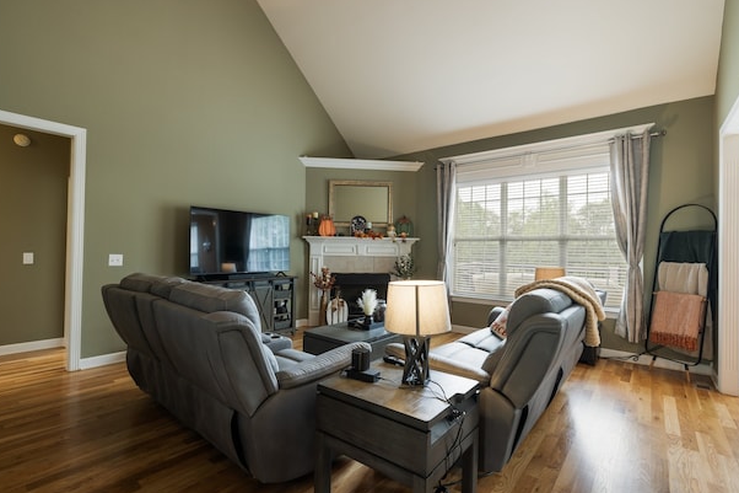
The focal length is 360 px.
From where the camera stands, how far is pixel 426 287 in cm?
162

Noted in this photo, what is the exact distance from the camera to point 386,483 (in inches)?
75.4

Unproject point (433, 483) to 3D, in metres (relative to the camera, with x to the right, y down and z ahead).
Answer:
(0.25, 0.92, 1.41)

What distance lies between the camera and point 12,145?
4170 mm

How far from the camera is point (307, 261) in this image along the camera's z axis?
578 centimetres

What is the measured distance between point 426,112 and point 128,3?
3.68 m

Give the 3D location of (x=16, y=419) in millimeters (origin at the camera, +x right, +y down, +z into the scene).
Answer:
(-2472, 1213, 2581)

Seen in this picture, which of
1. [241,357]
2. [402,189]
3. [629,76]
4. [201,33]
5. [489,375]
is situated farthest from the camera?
[402,189]

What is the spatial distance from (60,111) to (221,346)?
348 centimetres

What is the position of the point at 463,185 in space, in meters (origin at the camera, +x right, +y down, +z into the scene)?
(1.42, -0.93, 5.48)

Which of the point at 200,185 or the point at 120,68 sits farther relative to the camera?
the point at 200,185

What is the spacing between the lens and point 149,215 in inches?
164

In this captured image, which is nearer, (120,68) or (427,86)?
(120,68)

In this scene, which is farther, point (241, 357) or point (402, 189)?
point (402, 189)

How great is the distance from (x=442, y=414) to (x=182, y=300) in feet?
4.90

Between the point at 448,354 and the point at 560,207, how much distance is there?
9.91 ft

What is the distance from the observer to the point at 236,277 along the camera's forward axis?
4823 mm

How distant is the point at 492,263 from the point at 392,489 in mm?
3845

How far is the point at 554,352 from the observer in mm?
1722

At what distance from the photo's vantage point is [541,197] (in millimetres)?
4770

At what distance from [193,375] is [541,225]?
14.3ft

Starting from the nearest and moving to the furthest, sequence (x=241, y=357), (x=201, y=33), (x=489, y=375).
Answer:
(x=241, y=357) → (x=489, y=375) → (x=201, y=33)

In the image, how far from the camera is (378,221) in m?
5.91
